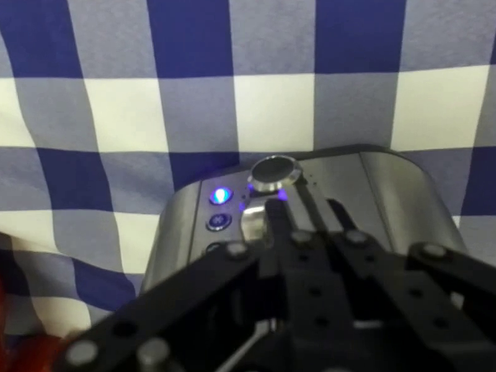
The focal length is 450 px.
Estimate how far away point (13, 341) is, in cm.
35.3
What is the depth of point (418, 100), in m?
0.225
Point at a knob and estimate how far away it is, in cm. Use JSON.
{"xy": [277, 171], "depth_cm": 20.0}
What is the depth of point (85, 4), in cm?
22.7
